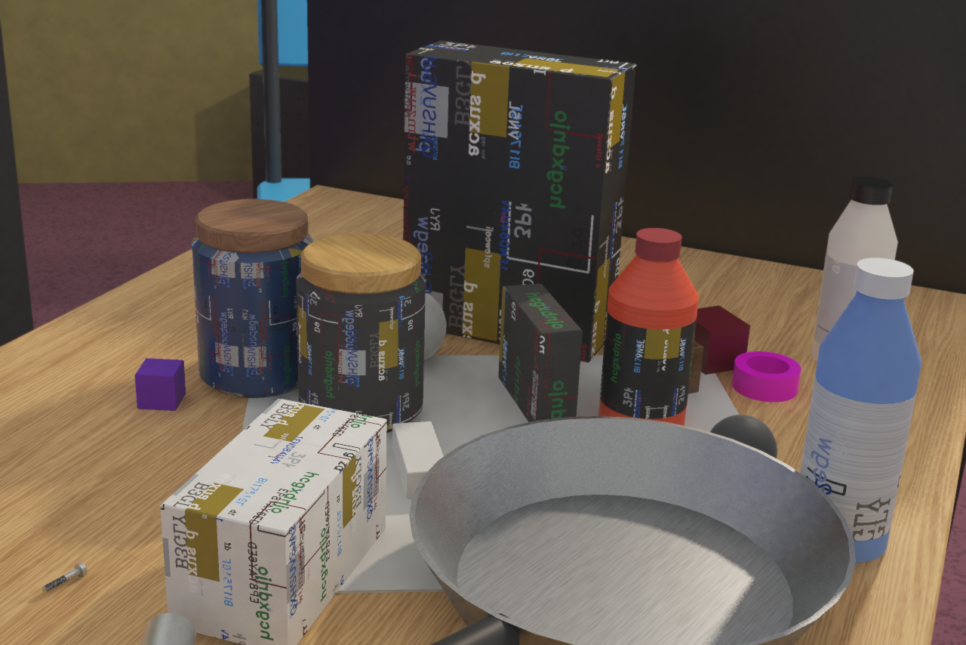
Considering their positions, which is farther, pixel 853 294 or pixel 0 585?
pixel 853 294

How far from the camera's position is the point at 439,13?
4.185ft

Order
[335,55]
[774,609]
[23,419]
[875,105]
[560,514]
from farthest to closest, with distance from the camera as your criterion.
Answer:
[335,55] → [875,105] → [23,419] → [560,514] → [774,609]

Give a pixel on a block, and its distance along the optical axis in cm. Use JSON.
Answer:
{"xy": [160, 384], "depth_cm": 88.8}

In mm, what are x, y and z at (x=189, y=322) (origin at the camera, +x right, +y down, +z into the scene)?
(-237, 0, 1039)

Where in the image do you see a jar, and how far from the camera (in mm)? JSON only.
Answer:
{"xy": [361, 326], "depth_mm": 831}

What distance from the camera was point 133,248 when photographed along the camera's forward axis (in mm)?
3305

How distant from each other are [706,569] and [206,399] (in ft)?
1.25

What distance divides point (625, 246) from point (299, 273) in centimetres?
46.6

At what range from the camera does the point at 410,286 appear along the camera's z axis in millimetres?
846

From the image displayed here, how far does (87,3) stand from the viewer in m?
3.60

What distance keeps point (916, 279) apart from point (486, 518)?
0.60 meters

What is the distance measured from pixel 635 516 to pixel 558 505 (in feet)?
0.15

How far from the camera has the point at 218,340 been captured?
896mm

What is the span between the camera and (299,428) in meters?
0.72

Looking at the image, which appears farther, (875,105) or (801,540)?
(875,105)

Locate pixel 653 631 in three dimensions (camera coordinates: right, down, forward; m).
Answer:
(0.089, 0.162, 0.675)

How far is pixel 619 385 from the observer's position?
2.870ft

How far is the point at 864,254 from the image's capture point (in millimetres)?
964
